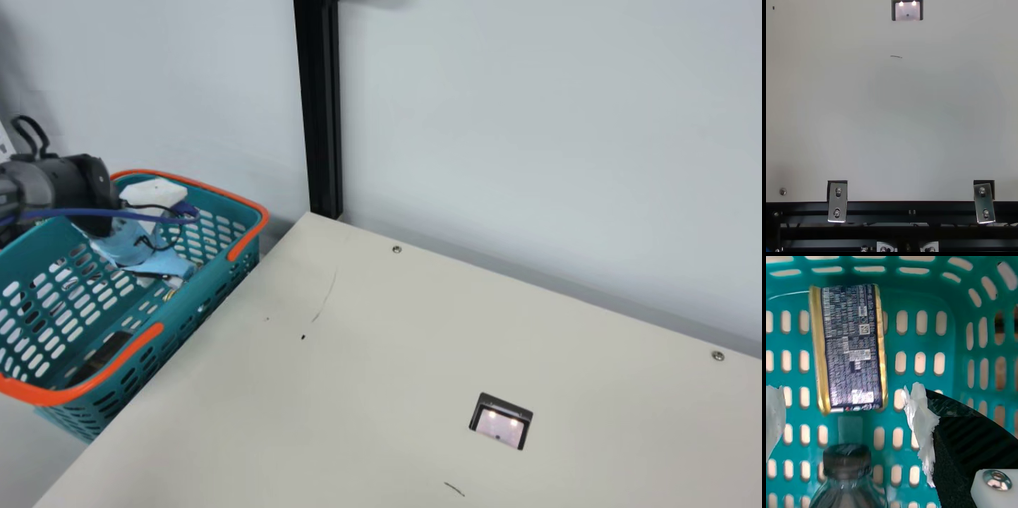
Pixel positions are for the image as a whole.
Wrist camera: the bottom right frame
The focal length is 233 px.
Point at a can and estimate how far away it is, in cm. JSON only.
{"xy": [853, 348], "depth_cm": 17.3}
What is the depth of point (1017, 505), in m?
0.061
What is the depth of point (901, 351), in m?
0.213
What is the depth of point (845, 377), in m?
0.176
